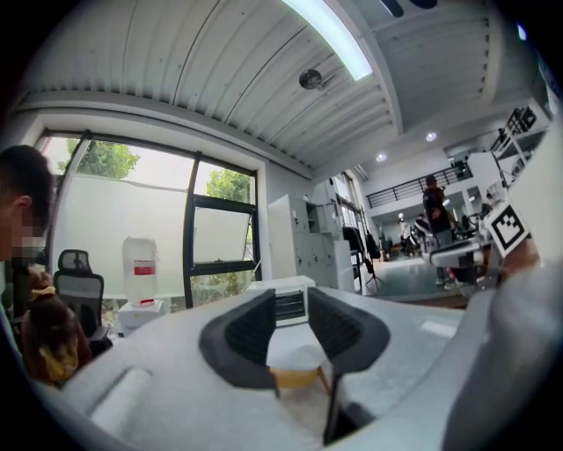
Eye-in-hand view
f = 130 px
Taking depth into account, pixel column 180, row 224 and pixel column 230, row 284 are 0.93 m apart.
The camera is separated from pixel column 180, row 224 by 1.22 m.
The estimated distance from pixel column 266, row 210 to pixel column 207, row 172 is 0.97 m.
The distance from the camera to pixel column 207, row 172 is 1.56 m.
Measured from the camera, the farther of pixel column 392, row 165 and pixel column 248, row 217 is pixel column 392, row 165.
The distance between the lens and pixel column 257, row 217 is 1.88 m.
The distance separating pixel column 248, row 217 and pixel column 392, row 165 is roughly 7.23 m.
